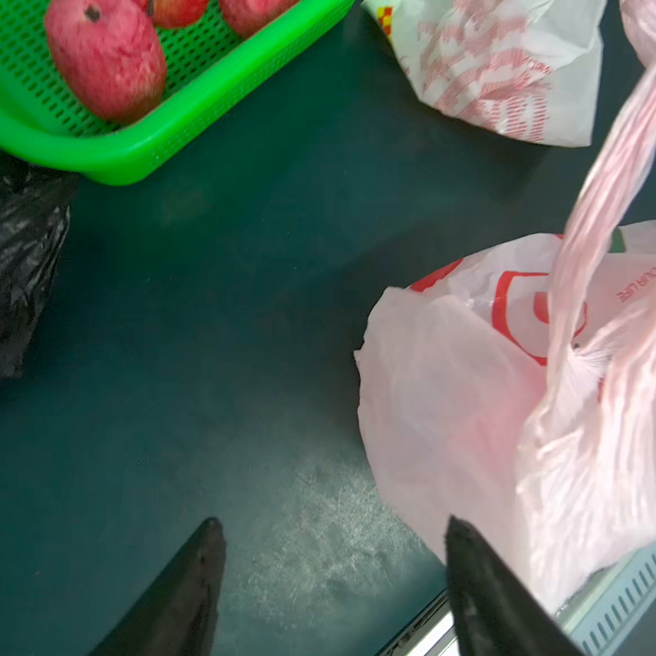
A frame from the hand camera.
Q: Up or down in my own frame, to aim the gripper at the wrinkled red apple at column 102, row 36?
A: up
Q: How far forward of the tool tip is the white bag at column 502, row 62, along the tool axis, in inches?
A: 13.3
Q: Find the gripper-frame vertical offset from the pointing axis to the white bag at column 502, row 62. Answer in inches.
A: up 5.3
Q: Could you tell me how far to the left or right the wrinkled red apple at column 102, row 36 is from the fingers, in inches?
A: left 5.9
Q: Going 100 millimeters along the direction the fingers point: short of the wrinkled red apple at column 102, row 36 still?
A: yep
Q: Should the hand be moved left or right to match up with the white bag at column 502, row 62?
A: right
